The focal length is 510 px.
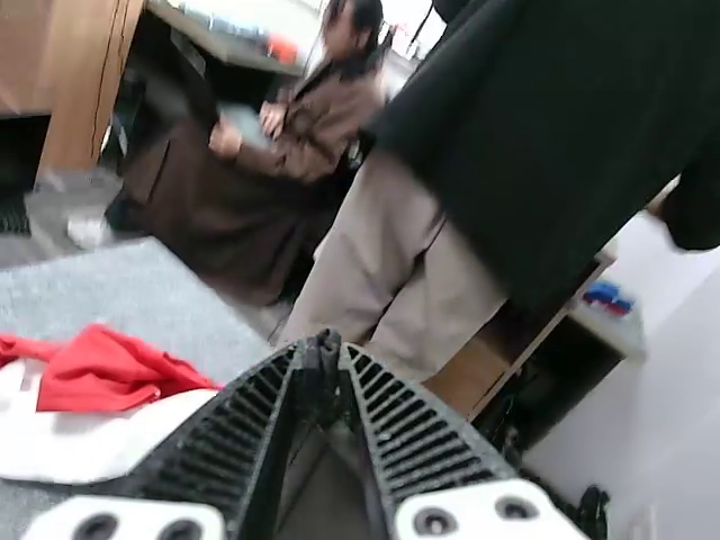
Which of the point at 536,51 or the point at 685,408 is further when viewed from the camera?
the point at 685,408

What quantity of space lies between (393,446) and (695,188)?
790 mm

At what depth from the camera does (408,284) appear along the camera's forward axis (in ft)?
2.781

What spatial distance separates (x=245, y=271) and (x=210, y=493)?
5.048 feet

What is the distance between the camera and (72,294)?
2.058 ft

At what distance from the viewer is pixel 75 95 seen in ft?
5.816

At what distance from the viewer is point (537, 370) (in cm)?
146.6

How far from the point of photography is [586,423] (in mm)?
1535

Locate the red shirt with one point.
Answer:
[107, 366]

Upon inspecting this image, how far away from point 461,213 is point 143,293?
458 millimetres

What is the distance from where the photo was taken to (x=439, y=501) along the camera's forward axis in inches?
2.91

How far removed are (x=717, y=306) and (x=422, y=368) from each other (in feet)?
3.097

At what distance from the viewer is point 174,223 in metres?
1.544

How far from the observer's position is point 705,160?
2.238ft

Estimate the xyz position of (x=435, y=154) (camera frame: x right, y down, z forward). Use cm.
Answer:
(12.9, -15.8, 73.8)

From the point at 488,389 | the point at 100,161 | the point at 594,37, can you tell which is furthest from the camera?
the point at 100,161

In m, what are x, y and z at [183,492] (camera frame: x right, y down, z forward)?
(-0.026, 0.036, 0.081)

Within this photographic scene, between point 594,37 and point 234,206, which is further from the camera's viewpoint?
point 234,206
